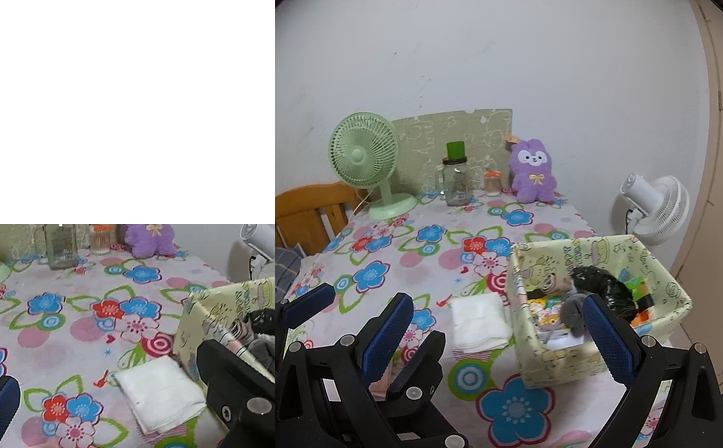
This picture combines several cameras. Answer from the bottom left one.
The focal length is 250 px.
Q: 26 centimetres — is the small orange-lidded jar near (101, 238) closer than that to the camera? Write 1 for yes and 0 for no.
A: 0
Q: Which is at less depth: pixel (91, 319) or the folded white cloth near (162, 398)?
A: The folded white cloth near (162, 398).
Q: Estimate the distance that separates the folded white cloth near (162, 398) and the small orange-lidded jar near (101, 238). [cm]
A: About 49.9 centimetres.
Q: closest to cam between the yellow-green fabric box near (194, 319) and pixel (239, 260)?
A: The yellow-green fabric box near (194, 319).
